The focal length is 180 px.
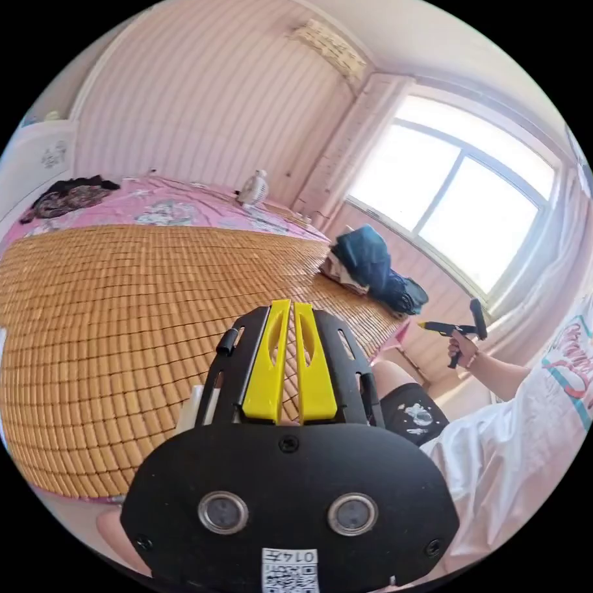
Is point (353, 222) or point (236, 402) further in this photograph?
point (353, 222)

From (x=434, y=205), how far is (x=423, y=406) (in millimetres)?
1954

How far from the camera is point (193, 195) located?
1.006 metres

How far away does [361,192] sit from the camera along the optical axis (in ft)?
6.199

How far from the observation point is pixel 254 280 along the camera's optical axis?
58.9 cm

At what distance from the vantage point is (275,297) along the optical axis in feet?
1.874

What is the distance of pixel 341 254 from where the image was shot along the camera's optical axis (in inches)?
32.28

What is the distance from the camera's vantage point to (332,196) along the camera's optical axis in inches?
71.89

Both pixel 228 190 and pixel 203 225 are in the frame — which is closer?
pixel 203 225

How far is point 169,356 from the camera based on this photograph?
276 millimetres

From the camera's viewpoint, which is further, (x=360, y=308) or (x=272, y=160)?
(x=272, y=160)

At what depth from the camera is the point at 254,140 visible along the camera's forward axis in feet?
4.670

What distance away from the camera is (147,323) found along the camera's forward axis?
0.295 metres

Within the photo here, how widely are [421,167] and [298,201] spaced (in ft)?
5.085

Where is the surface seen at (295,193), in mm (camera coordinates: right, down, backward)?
(-18, -1342, -2168)

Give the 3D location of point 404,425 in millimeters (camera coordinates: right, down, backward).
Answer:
(226, 267, -281)

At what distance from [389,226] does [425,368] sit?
1453 mm

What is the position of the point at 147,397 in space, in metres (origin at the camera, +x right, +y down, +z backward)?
(-0.237, 0.158, -0.205)

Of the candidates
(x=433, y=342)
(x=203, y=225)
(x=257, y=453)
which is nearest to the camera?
(x=257, y=453)

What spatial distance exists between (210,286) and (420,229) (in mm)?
1955

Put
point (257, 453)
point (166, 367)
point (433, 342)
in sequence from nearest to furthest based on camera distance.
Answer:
point (257, 453) < point (166, 367) < point (433, 342)

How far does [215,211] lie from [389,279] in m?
1.047

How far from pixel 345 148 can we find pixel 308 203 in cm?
84.5
